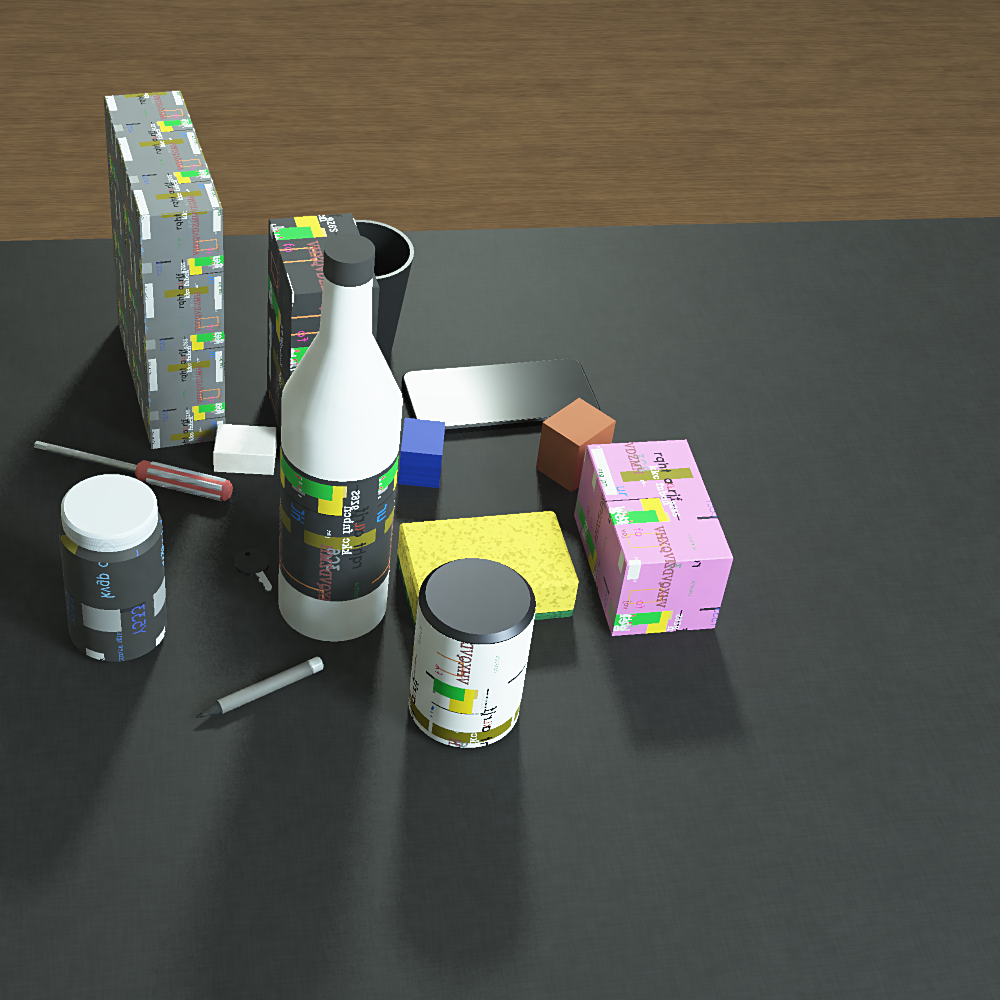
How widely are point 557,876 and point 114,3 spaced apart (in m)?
2.869

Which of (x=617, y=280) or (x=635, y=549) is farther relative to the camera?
(x=617, y=280)

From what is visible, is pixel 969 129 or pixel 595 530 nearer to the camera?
pixel 595 530

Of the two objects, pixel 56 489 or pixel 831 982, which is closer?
pixel 831 982

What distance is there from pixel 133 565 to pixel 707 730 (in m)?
0.395

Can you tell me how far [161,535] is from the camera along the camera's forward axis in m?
1.124

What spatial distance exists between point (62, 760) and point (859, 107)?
2788 millimetres

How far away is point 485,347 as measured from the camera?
145.5 cm

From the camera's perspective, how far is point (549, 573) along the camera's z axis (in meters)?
1.219

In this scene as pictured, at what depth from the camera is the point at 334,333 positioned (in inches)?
41.29

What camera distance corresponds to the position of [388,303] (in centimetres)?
137.4

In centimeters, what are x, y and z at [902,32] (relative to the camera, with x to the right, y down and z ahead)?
(87.1, -101.1, 378.1)

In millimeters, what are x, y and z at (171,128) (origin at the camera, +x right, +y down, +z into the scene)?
(-237, -269, 1263)

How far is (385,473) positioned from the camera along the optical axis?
1.115m

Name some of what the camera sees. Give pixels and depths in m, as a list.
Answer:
- jar (113,567): 1.101 m
- phone (496,394): 1.399 m

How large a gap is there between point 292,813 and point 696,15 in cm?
297.6

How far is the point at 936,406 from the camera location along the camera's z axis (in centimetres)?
145.7

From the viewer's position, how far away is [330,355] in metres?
1.058
